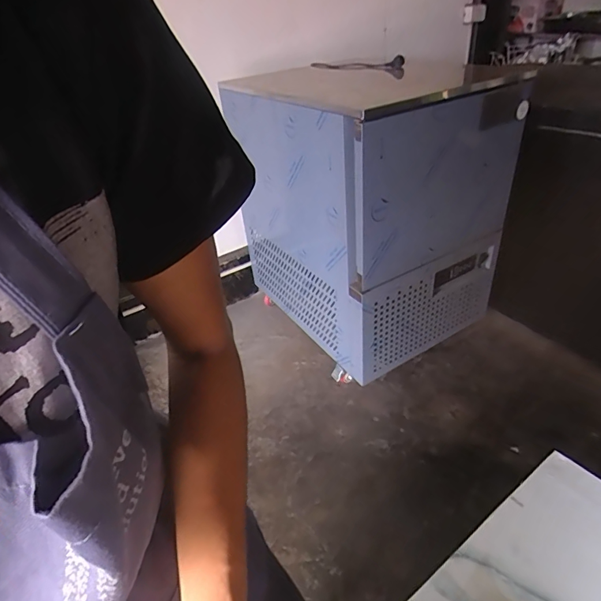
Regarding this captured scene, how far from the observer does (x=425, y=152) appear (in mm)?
1093

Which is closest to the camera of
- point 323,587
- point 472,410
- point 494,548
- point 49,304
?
point 49,304

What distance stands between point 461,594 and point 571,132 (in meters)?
1.011

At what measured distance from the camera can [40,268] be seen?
141 mm

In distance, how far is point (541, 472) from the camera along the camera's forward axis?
20.03 inches

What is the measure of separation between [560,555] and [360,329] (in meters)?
0.831

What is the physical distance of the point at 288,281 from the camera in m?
1.586

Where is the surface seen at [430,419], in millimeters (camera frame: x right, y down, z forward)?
(417, 382, 1324)

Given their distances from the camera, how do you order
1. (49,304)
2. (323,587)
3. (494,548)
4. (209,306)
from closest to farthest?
(49,304), (209,306), (494,548), (323,587)

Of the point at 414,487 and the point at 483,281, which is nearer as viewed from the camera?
the point at 414,487

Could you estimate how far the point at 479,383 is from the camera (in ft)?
4.739

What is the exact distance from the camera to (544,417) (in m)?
1.340

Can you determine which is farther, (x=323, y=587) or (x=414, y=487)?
(x=414, y=487)

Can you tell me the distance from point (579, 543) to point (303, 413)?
1.064 metres

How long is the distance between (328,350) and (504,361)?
61.2 centimetres

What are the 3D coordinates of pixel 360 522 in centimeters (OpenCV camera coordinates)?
(16.2, 60.5, 112.3)

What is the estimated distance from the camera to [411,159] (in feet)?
3.680

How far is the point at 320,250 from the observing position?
4.272 ft

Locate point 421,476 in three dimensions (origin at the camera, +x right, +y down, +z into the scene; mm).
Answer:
(354, 516, 1208)

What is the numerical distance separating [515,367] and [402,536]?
2.269 ft

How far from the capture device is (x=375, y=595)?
98.7 centimetres

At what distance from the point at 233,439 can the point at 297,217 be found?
1140mm
